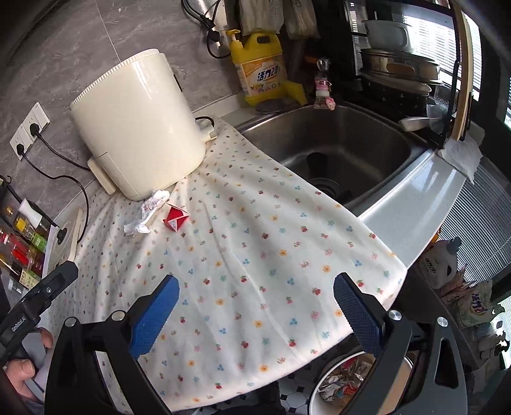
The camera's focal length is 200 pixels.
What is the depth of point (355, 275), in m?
0.18
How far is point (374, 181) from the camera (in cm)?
42.5
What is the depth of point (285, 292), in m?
0.19
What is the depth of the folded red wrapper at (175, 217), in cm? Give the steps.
Real size ≈ 3.7 cm
Edges: (169, 229), (180, 208)
Size in the image = √((180 - 169)² + (229 - 208)²) = 24 px
Distance from the camera = focal length × real size / size in the image = 200 × 3.7 / 24 = 30.8 cm
